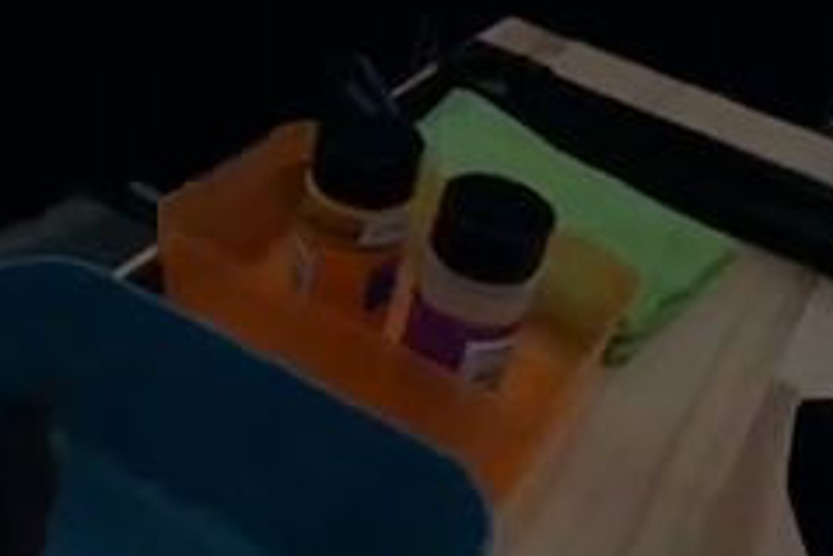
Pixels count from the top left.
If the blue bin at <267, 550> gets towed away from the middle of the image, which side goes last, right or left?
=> right
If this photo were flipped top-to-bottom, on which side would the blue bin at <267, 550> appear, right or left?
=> left
